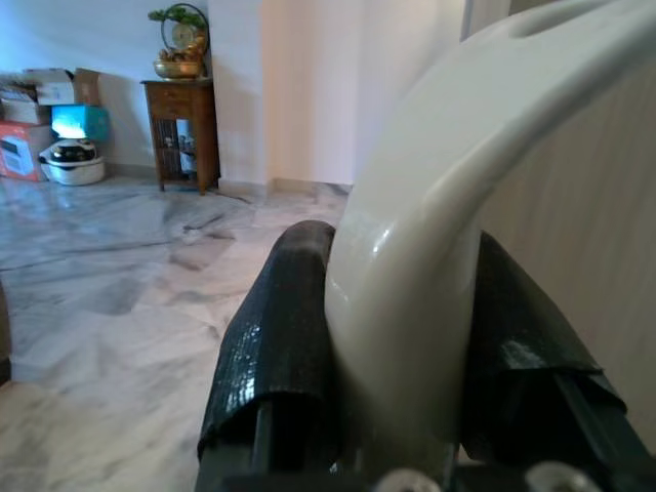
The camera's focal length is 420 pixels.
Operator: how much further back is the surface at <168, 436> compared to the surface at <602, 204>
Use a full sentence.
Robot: With the surface at <602, 204> set to zero depth, the surface at <168, 436> sits at 44.0 cm.
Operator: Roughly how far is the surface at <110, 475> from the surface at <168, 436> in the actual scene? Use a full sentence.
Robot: From the surface at <110, 475> to the surface at <168, 436> it is 13.6 cm.
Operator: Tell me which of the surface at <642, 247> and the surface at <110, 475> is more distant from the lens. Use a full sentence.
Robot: Between the surface at <642, 247> and the surface at <110, 475>, the one lying at greater depth is the surface at <110, 475>.
